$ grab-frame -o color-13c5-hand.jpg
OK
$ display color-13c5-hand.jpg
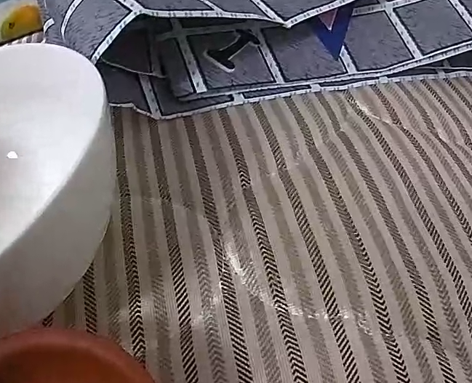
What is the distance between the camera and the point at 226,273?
~150 mm
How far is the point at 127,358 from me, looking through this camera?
~100 mm
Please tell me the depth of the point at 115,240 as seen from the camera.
~161 mm
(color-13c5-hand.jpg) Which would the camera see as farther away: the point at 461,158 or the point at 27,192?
the point at 461,158
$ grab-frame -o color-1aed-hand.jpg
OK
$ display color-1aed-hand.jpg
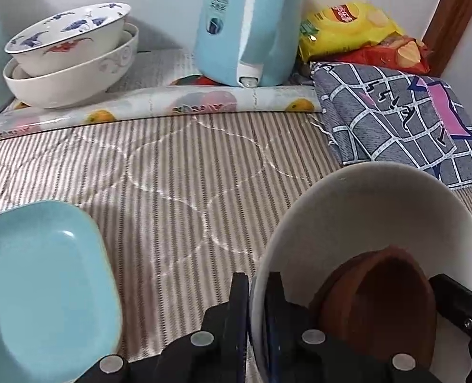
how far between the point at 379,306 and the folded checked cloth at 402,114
~305 mm
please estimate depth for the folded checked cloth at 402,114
~332 mm
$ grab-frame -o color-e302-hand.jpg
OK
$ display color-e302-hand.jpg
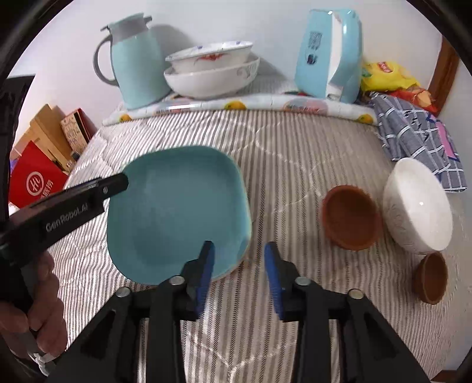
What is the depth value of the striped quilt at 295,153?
~239 mm
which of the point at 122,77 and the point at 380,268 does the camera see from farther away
the point at 122,77
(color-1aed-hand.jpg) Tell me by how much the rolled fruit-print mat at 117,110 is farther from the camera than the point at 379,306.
~195 mm
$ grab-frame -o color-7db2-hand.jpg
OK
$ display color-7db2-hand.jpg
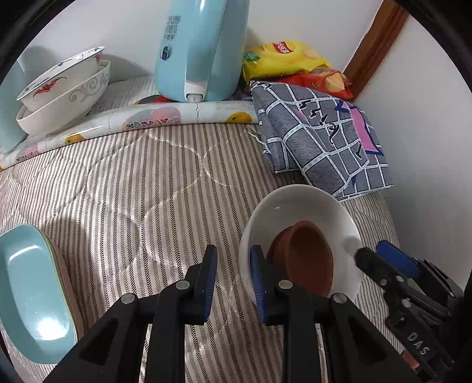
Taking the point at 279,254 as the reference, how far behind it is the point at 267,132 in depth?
~88 mm
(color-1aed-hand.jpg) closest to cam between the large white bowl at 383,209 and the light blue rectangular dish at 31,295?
the large white bowl
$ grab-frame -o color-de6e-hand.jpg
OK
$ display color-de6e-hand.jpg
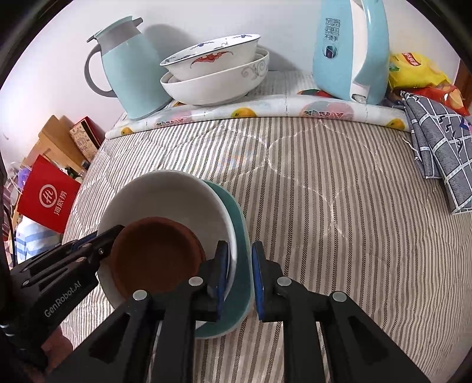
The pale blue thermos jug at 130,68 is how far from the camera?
~228 mm
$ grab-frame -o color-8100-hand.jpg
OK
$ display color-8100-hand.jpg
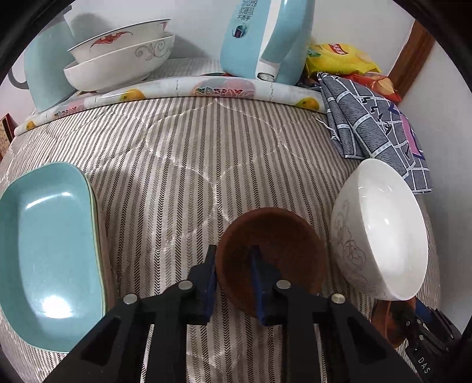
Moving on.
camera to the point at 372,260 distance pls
~78 mm
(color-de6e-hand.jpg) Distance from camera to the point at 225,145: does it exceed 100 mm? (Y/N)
Y
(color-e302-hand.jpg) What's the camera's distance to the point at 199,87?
~260 mm
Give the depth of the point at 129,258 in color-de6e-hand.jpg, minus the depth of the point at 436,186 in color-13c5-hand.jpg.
-61 mm
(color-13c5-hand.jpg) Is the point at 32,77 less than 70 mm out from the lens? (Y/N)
N
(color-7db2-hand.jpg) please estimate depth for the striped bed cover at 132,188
~178 mm
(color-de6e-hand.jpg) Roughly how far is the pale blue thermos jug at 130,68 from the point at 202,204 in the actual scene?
~329 mm
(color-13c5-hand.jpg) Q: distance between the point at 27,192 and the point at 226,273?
~79 mm
